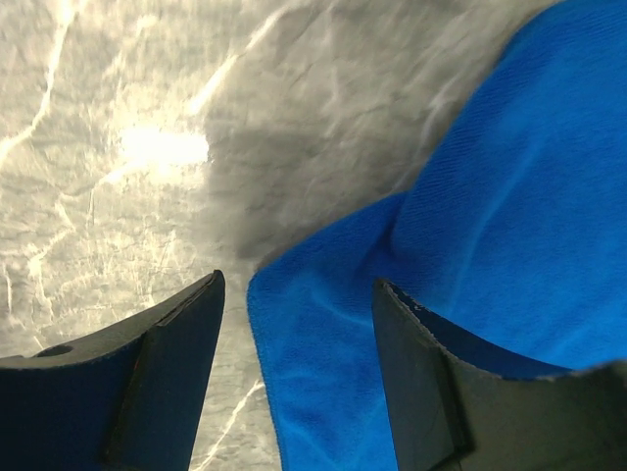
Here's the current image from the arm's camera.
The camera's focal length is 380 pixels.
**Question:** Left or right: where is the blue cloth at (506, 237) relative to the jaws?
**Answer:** right

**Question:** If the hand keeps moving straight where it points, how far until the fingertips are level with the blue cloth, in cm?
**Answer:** 2.2

